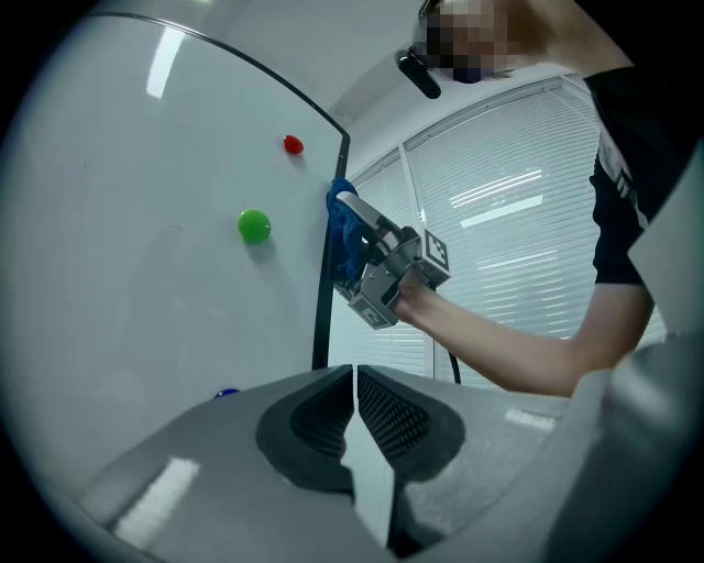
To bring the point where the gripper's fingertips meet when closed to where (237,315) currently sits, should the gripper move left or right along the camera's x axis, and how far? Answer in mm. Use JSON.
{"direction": "left", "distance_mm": 120}

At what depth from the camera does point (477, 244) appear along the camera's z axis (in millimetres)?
447

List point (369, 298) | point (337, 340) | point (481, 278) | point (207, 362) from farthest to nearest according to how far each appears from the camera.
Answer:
1. point (337, 340)
2. point (481, 278)
3. point (369, 298)
4. point (207, 362)

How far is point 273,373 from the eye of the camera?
147 mm

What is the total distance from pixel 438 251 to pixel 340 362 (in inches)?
28.74

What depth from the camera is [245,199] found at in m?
0.15

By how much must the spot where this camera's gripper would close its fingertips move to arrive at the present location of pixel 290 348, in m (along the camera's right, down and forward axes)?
(-0.072, 0.016, 0.047)

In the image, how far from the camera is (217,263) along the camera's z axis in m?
0.13

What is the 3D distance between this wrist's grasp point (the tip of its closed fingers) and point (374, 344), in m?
0.57

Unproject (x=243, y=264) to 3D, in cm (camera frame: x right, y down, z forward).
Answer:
(-10.8, -1.6, 14.5)

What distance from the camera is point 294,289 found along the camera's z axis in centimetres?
17.0

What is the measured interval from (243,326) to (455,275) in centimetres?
55.2

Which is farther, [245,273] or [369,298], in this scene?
[369,298]

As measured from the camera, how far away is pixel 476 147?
1.556 ft

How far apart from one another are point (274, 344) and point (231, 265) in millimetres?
89

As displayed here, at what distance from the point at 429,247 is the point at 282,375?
236mm

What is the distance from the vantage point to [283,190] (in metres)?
0.18

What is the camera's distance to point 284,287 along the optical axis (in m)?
0.16

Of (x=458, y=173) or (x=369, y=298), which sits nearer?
(x=369, y=298)

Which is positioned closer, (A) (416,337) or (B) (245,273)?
(B) (245,273)

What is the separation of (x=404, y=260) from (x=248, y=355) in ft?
0.67

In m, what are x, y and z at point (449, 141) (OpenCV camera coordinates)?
(0.442, -0.647, 0.570)

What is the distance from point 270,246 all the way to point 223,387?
0.499 ft

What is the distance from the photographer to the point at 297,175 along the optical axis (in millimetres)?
190

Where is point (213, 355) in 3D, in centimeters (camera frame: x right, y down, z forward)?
(-13.5, 7.3, 12.3)

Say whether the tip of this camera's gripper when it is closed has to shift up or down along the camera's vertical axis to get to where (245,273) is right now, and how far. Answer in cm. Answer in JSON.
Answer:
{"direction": "up", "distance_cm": 6.0}

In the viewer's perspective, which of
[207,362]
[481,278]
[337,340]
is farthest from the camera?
[337,340]
